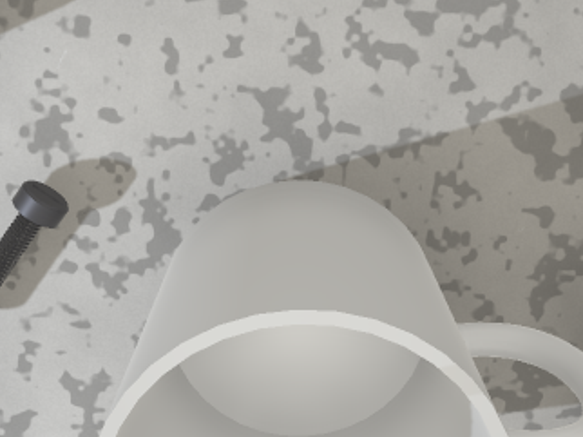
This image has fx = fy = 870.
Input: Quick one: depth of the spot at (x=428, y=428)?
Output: About 25 centimeters.
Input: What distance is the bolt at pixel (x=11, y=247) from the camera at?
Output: The depth is 26 centimeters.
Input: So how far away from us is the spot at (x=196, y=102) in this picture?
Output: The spot at (x=196, y=102) sits about 26 centimeters away.
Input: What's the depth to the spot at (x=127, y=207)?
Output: Its depth is about 27 centimeters.
